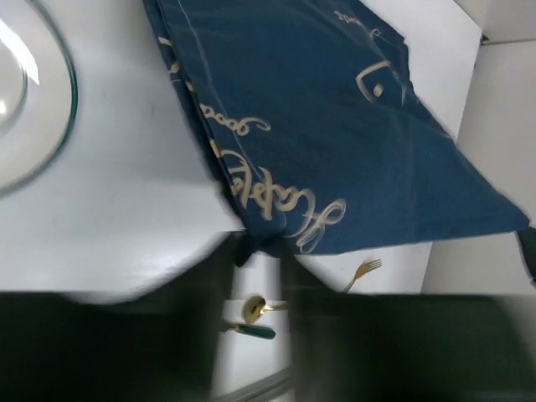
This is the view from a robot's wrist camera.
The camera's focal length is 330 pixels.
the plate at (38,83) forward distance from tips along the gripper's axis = 15 cm
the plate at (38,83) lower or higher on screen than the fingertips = higher
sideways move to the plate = 18 cm to the left
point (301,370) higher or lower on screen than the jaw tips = lower
